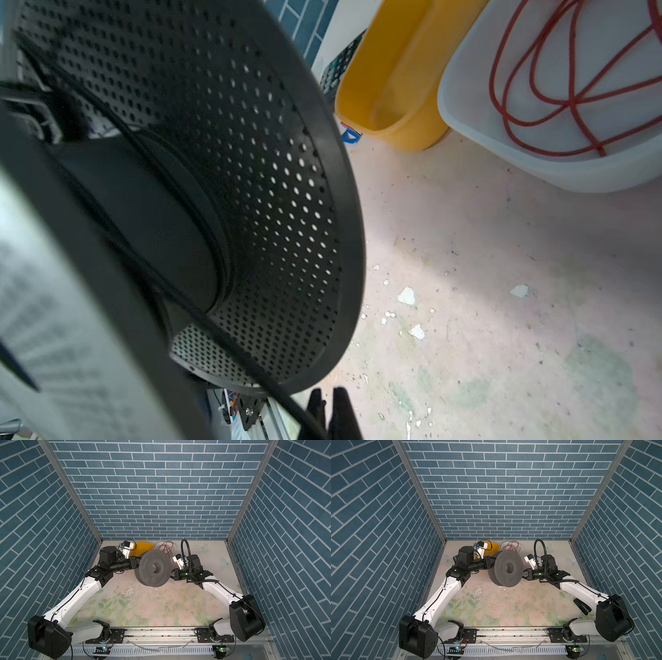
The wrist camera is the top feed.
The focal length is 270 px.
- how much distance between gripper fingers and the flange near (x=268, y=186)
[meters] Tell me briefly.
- The distance separating the flange near (x=268, y=186) from the fingertips is 0.072 m.
